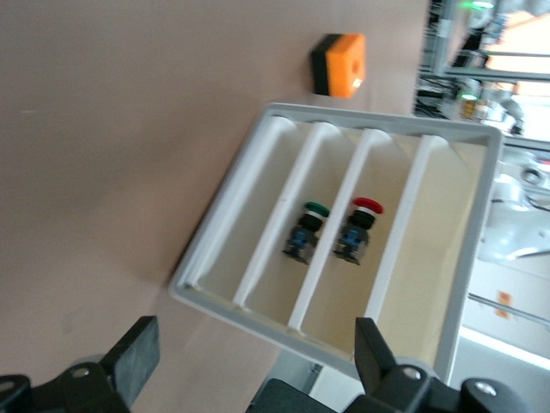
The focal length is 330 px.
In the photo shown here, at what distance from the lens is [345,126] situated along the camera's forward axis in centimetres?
42.3

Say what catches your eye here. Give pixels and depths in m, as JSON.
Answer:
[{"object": "round red cap", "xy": [369, 205], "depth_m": 0.408}, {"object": "green cap", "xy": [307, 231], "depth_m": 0.436}]

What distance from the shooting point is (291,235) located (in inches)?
17.18

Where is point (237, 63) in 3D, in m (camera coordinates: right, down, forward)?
(-0.048, -0.174, 0.393)

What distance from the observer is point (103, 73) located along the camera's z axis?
0.867 ft

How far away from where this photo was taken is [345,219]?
1.327 ft

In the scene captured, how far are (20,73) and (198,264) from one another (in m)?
0.242

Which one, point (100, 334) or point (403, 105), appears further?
point (403, 105)

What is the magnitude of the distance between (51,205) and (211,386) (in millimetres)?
420

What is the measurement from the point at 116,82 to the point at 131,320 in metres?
0.243

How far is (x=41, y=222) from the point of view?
25.4 cm

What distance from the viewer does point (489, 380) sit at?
0.321 ft

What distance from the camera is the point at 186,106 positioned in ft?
1.129

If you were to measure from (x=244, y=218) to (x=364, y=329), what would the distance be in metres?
0.317

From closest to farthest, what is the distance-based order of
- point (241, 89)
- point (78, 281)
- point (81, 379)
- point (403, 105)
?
1. point (81, 379)
2. point (78, 281)
3. point (241, 89)
4. point (403, 105)

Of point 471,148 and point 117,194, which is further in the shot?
point 471,148

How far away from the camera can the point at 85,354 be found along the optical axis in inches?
12.61

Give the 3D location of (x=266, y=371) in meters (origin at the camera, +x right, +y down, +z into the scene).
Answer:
(-0.024, 0.362, 0.745)
